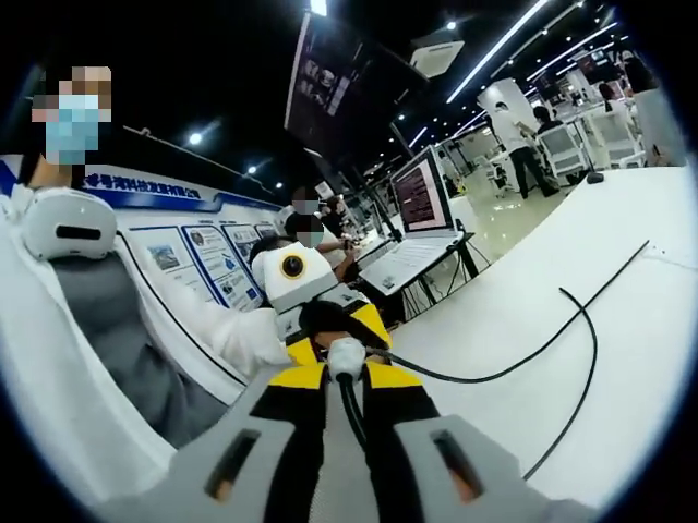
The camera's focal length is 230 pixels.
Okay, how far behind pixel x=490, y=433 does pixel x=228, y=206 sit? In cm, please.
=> 270.7 cm
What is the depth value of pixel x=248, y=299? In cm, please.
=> 219.2 cm
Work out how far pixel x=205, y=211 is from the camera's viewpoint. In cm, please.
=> 232.0 cm
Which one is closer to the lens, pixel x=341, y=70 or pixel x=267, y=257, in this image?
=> pixel x=267, y=257
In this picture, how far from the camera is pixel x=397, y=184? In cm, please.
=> 78.2 cm
